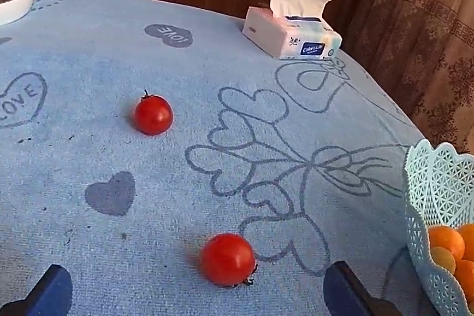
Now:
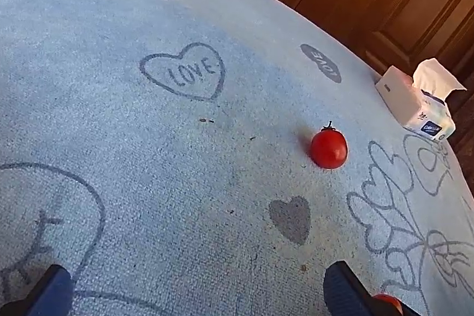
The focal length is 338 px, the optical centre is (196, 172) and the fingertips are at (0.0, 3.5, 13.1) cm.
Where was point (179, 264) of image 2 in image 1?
out of view
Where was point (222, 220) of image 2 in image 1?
[36, 219]
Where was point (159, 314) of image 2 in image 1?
out of view
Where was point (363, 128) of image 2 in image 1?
[214, 79]
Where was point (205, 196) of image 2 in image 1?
[20, 204]
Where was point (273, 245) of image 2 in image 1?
[88, 225]
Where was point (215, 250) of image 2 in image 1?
[29, 246]
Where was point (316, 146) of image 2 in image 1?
[140, 118]
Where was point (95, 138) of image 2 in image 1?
out of view
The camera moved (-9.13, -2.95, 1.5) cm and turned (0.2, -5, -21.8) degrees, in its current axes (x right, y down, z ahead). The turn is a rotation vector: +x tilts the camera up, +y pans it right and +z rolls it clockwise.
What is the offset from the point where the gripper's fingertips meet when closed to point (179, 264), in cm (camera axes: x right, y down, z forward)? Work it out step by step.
Same point in image 1: out of view, so can't triangulate
Depth ≈ 14.0 cm
Right of the camera = (x - centre x) · depth / focal length = (179 - 196) · 14.0 / 338 = -0.7 cm
Down from the camera = (y - centre y) · depth / focal length = (264 - 172) · 14.0 / 338 = 3.8 cm
From the fingertips = (right, down, depth) - fingertips = (-0.7, 3.8, 14.0) - (0.0, 3.5, 13.1) = (-0.7, 0.3, 0.9) cm
If I closed now, would that point be between the fingertips? maybe
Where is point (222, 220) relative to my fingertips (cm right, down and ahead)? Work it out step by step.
Same point in image 1: (36, 219)
Lens distortion: too large to triangulate
Depth ≈ 16.5 cm
Right of the camera = (x - centre x) · depth / focal length = (222 - 196) · 16.5 / 338 = 1.3 cm
Down from the camera = (y - centre y) · depth / focal length = (220 - 172) · 16.5 / 338 = 2.3 cm
From the fingertips = (right, down, depth) - fingertips = (1.3, 2.3, 16.5) - (0.0, 3.5, 13.1) = (1.3, -1.2, 3.4) cm
If I closed now, would that point be between the fingertips? no
